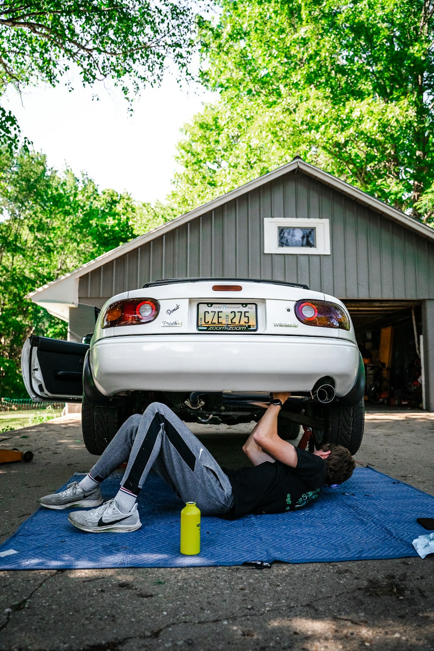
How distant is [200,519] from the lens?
2.96 metres

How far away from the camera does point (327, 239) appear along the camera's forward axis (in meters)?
11.2

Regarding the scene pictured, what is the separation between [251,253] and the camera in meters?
11.1

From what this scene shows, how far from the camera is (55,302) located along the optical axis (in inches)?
444

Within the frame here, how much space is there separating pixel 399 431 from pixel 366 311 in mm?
7306

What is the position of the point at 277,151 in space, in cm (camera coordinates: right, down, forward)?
(262, -760, 2223)

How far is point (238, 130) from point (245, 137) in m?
1.66

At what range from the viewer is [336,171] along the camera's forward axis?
73.4 ft

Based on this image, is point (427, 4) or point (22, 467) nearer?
point (22, 467)

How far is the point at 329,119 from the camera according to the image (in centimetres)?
2058

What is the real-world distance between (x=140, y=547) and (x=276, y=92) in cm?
2473

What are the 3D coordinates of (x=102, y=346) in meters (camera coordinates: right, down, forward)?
(-0.75, 0.14, 3.35)

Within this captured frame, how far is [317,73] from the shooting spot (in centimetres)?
2230

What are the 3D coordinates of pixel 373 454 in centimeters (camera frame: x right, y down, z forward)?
(180, 148, 586)

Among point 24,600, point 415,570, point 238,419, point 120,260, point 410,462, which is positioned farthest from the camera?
point 120,260

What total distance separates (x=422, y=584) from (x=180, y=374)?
66.9 inches

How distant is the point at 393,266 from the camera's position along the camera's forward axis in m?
11.3

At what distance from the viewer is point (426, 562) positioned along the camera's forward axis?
2.45 m

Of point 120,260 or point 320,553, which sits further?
point 120,260

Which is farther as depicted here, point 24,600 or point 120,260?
point 120,260

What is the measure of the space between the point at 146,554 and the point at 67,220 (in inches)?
1401

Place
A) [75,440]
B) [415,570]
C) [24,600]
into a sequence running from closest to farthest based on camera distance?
1. [24,600]
2. [415,570]
3. [75,440]

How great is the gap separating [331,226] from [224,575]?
32.6 ft
